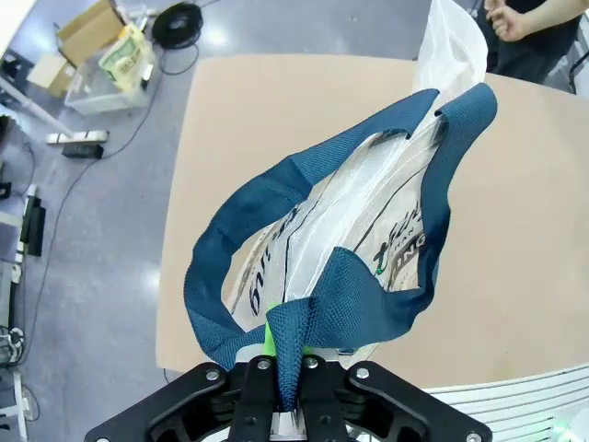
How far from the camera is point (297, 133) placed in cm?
53.6

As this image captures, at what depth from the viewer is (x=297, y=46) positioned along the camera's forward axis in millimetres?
1619

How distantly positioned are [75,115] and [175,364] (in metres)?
1.909

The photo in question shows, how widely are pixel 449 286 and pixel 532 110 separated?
41.5 cm

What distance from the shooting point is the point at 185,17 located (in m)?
1.680

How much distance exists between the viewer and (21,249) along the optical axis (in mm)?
1609

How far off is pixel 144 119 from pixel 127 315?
1.031m

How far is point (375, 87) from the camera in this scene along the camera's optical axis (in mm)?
541

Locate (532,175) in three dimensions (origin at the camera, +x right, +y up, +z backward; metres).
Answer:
(0.453, 0.098, -0.496)

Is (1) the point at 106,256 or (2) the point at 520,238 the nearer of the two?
(2) the point at 520,238

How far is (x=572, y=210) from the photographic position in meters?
0.479

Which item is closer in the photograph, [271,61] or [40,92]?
[271,61]

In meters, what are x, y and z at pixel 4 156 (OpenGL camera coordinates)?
(-2.092, 0.532, -1.781)

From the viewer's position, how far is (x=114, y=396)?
1.399m

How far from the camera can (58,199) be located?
63.92 inches

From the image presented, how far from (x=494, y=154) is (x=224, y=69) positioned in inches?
20.67

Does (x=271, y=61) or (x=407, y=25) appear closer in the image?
(x=271, y=61)

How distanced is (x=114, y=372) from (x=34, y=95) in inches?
79.62

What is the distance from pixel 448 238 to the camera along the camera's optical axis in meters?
0.488

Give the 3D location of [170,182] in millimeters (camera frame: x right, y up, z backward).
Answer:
(-570, 221, -1551)

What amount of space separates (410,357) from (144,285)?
133.9 centimetres
